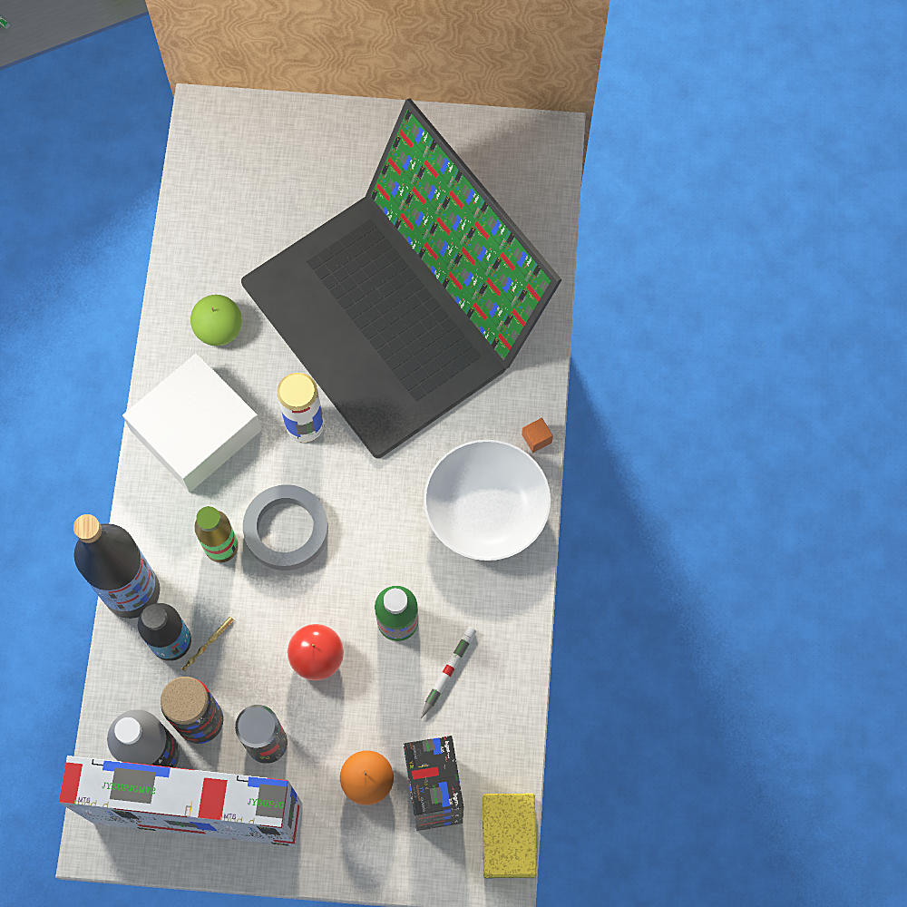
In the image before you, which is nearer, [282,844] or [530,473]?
[282,844]

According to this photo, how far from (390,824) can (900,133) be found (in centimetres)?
197.3

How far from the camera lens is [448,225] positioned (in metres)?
2.330

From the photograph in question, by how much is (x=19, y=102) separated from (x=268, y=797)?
1.987 m

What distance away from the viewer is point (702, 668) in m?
3.107

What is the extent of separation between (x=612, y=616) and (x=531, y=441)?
90.5cm

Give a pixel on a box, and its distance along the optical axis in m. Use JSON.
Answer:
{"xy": [433, 783], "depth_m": 2.031}

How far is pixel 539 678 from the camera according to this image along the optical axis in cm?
223.7

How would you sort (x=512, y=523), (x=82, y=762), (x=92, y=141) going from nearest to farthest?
1. (x=82, y=762)
2. (x=512, y=523)
3. (x=92, y=141)

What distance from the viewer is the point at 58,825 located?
9.884ft

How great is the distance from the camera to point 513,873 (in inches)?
83.65

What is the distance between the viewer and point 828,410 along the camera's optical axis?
10.729 feet

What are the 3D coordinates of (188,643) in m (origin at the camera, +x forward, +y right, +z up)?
(2.232, -0.347, -0.248)

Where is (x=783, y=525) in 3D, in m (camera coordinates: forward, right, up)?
(3.195, 0.617, -0.135)

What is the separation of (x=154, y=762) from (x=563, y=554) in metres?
1.240

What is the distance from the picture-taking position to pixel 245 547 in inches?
90.30

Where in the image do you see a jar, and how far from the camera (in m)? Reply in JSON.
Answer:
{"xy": [191, 709], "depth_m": 2.073}

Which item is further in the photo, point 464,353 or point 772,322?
point 772,322

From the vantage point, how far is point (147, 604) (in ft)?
7.343
